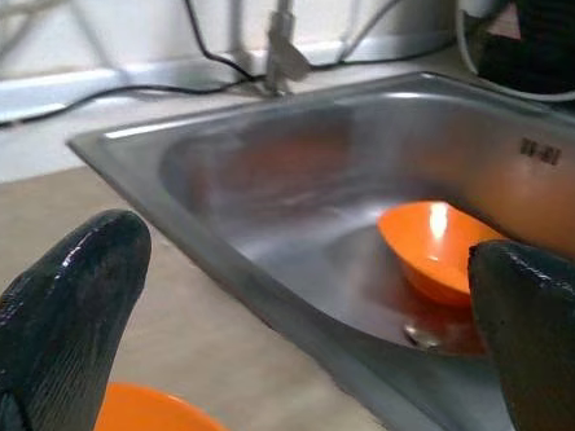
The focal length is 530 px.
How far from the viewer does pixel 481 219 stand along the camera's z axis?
708 mm

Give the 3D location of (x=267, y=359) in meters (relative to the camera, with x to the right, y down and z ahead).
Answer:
(-0.010, 0.071, 0.259)

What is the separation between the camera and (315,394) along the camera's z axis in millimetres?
243

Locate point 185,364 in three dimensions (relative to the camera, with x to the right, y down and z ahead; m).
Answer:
(-0.049, 0.072, 0.250)

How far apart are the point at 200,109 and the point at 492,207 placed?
39.9 centimetres

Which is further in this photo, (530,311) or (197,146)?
(197,146)

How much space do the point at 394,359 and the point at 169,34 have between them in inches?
17.39

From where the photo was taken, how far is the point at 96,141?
45.5 centimetres

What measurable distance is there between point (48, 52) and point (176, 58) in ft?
0.474

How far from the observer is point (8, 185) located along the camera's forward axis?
14.96 inches

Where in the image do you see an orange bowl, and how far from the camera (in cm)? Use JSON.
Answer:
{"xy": [435, 247], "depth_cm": 67.2}

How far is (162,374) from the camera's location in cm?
24.3

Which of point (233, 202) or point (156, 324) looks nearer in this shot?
point (156, 324)

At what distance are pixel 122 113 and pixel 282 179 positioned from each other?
197 mm

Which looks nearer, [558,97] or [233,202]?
[233,202]

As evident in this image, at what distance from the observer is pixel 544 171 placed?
64.1 centimetres

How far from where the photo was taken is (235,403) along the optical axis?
234mm

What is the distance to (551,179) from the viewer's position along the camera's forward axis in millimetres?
637
